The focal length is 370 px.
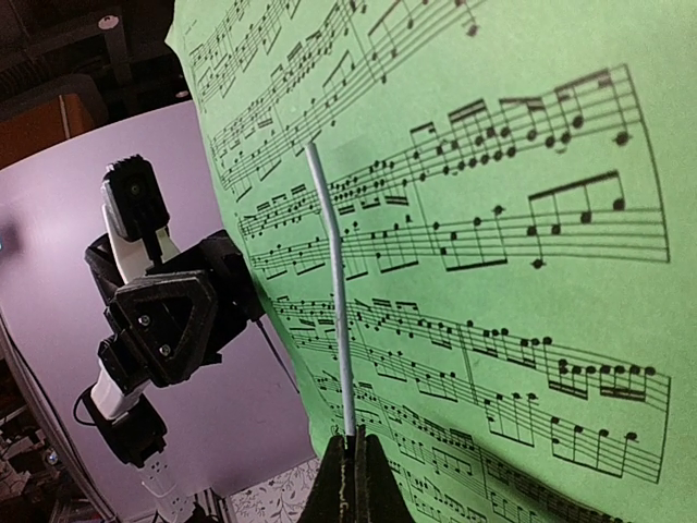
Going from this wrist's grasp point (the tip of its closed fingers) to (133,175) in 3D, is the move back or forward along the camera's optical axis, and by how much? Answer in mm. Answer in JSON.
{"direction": "forward", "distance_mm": 120}

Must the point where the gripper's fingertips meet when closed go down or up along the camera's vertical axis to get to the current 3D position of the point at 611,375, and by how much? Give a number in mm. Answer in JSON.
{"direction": "up", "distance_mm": 29}

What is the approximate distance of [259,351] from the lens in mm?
863

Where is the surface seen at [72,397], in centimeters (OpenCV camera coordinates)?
(-64.5, 31.9, 65.1)

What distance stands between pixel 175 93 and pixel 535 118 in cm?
369.6

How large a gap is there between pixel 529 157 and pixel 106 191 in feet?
0.783

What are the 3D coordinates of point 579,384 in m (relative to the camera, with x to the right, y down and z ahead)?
(0.049, 0.026, 0.065)

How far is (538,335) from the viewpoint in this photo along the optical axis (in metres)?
0.071

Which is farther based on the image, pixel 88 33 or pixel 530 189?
pixel 88 33

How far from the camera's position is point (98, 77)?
2279 mm

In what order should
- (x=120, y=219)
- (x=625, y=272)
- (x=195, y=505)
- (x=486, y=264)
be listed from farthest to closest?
(x=195, y=505), (x=120, y=219), (x=486, y=264), (x=625, y=272)

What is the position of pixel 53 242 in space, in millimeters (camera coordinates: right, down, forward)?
(-649, -37, 632)

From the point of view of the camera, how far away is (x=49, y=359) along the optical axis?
0.627 metres

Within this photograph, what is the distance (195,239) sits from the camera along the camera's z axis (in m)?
0.782

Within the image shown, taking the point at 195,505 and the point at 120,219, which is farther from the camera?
the point at 195,505

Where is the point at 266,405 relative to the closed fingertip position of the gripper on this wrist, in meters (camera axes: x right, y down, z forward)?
(-0.214, 0.318, 0.780)

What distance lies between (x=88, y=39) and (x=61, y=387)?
8.415ft

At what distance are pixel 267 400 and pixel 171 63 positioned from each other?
314.2 cm

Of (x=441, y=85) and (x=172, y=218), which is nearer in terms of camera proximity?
(x=441, y=85)

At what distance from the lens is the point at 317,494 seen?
0.064 metres

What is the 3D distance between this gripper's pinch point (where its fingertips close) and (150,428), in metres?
0.529

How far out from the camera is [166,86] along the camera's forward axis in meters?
2.913

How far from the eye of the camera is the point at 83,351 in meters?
0.668

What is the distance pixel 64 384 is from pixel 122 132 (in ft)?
1.938

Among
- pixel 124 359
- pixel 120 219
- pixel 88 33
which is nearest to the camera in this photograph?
pixel 120 219

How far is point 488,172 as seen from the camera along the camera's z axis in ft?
0.224
